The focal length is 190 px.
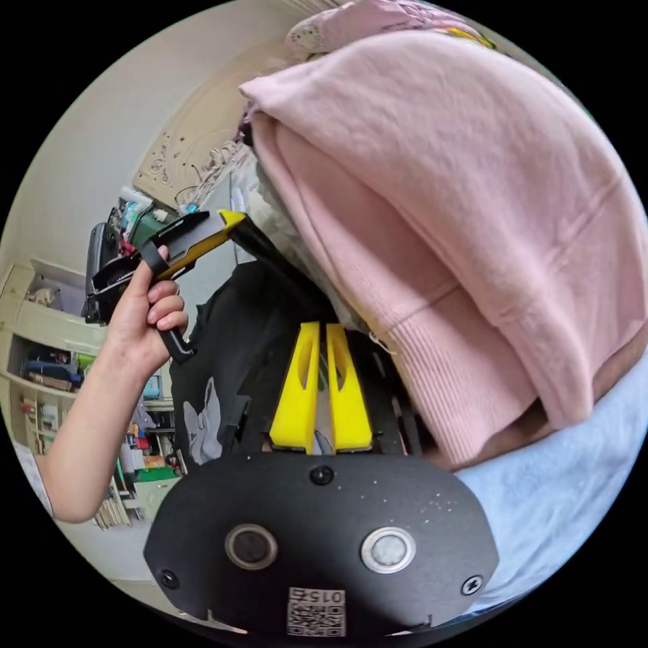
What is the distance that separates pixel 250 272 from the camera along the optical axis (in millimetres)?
292

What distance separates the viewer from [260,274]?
0.275 m
